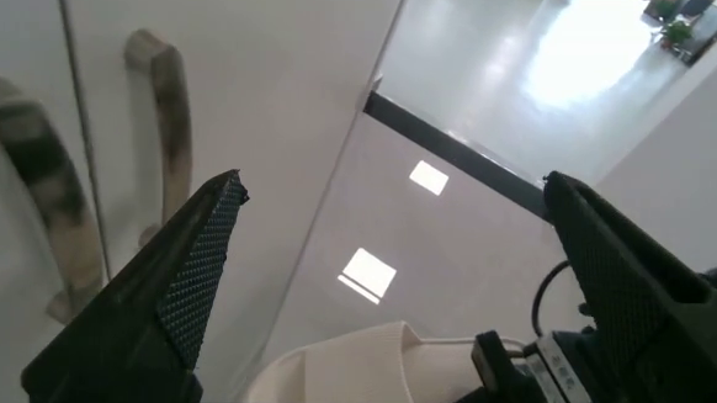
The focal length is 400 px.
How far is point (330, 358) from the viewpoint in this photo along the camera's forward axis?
11.84 inches

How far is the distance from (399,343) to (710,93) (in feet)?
4.022

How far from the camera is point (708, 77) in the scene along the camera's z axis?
1.039 metres

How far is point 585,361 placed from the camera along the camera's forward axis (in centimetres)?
21.0

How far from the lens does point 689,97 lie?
3.526 feet

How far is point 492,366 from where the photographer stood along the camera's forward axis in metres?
0.277

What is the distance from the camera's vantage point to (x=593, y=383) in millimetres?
200

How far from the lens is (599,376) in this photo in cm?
20.4

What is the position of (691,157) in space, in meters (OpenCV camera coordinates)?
(0.922, -0.122, 1.093)

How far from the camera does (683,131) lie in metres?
1.097

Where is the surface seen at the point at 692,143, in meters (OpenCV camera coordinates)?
(0.919, -0.159, 1.086)

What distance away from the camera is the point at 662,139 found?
1.135 metres

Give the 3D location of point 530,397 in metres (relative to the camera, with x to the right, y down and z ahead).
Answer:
(0.108, 0.124, 0.252)
